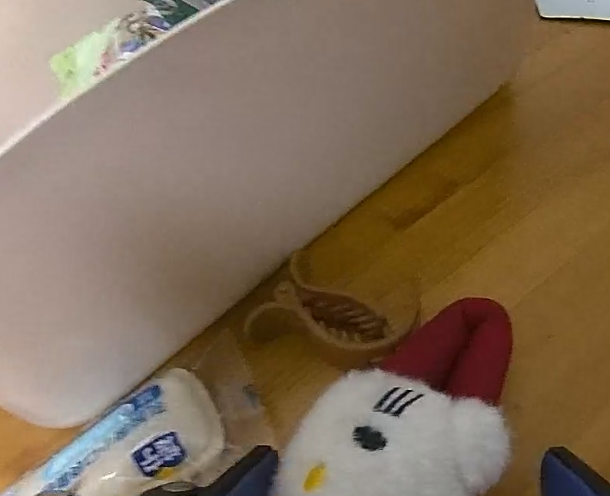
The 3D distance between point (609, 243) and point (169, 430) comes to 17 cm.
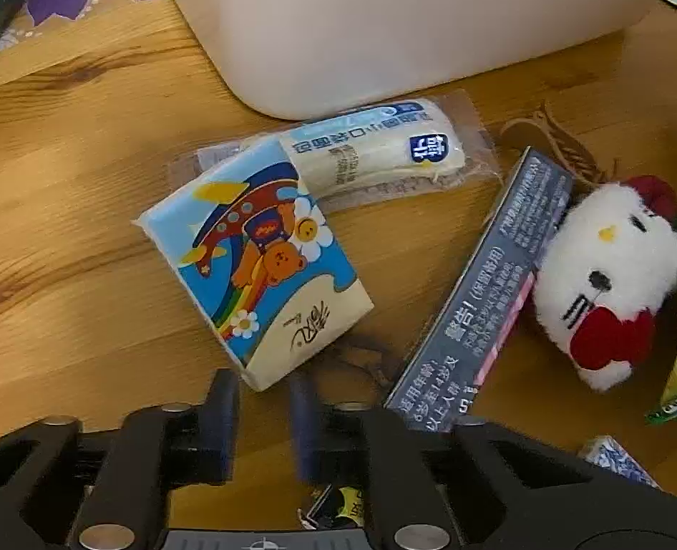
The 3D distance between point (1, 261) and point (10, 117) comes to 7 cm.
